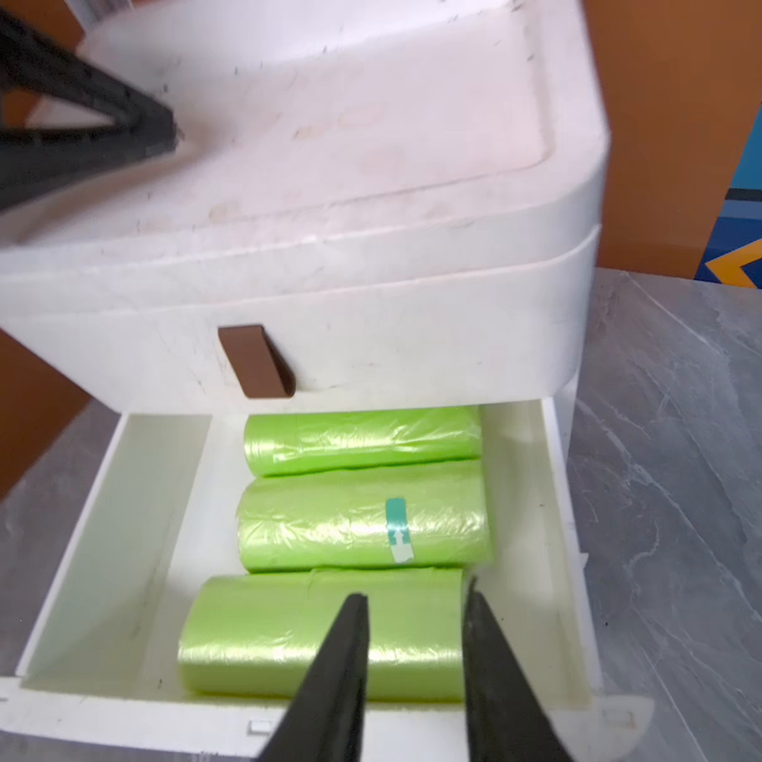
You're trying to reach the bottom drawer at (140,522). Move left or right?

Going by the photo, left.

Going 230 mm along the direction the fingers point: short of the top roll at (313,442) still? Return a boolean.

False

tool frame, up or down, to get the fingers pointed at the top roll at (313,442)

It's down in the gripper's frame.

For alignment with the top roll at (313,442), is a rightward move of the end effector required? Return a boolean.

False

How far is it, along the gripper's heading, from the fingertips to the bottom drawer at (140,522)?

Looks like 0.124 m.

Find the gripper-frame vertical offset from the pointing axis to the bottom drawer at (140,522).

Go 0.097 m down.

